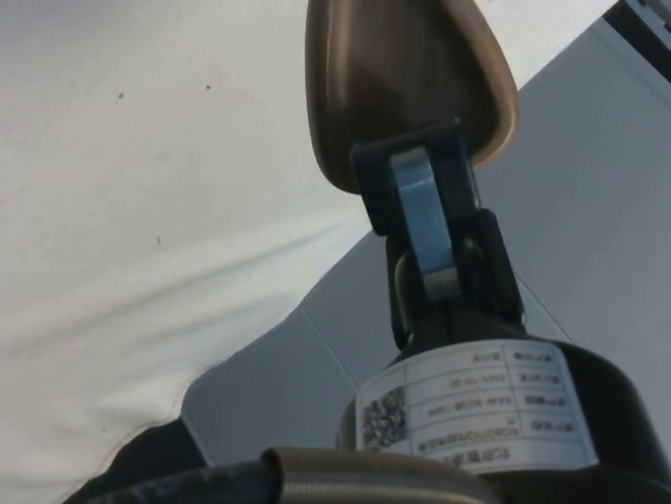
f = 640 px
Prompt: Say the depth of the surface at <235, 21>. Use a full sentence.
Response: The z-distance from the camera to the surface at <235, 21> is 32.3 centimetres.

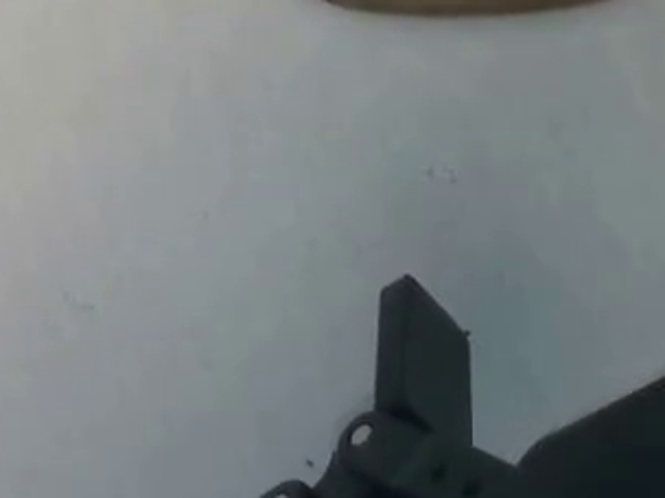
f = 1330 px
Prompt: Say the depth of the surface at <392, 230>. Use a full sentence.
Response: The z-distance from the camera to the surface at <392, 230> is 37.7 centimetres.

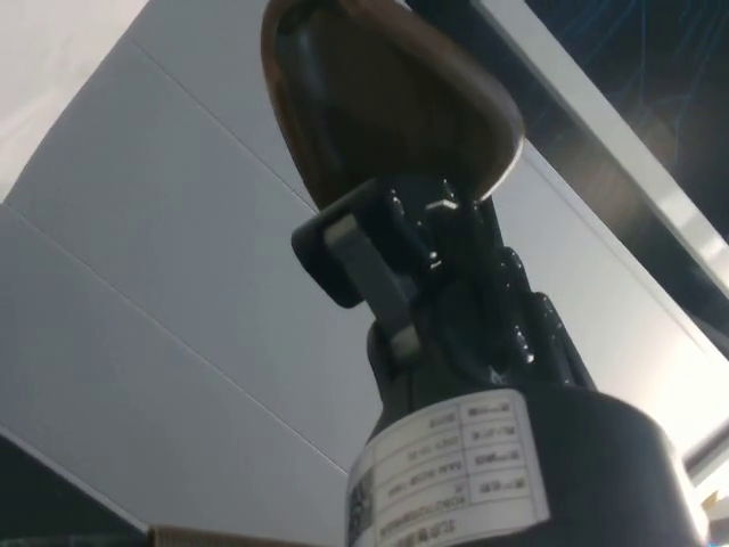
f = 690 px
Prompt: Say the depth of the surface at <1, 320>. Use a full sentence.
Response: The z-distance from the camera to the surface at <1, 320> is 127.8 centimetres.

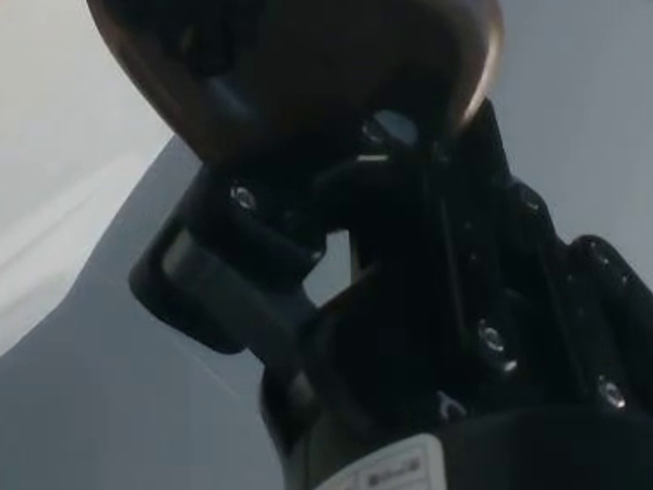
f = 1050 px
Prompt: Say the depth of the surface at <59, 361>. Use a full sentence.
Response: The z-distance from the camera to the surface at <59, 361> is 143.4 centimetres.

